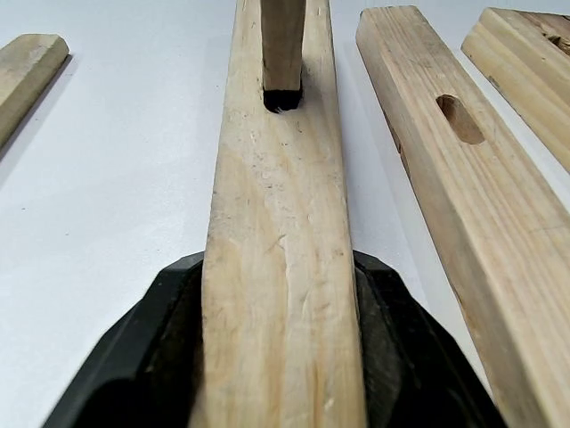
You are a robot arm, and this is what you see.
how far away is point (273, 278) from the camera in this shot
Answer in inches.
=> ~2.8 inches
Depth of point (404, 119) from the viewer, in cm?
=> ~12.2 centimetres
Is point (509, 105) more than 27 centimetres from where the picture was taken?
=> no
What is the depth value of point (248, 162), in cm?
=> ~8.6 centimetres
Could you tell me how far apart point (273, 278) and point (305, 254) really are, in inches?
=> ~0.4 inches
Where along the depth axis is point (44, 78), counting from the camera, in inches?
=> ~5.4 inches
